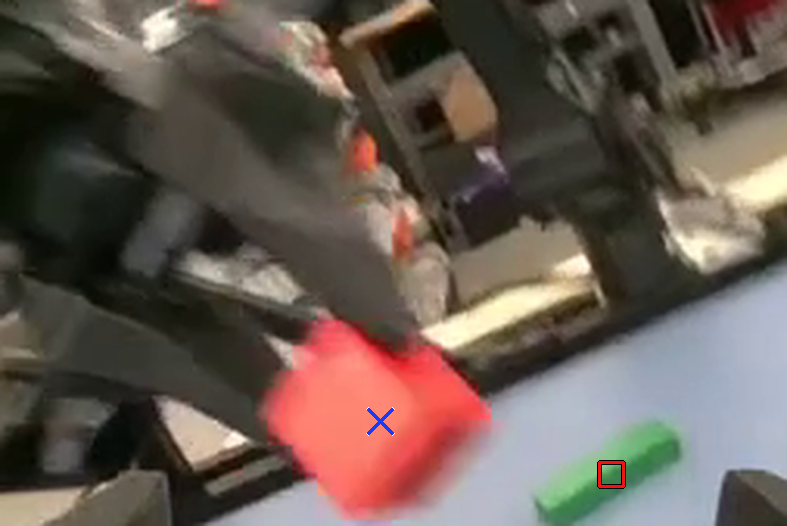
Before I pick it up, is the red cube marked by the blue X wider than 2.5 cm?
Yep.

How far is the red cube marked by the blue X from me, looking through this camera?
21.0 cm.

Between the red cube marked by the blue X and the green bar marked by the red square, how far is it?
29.5 cm.

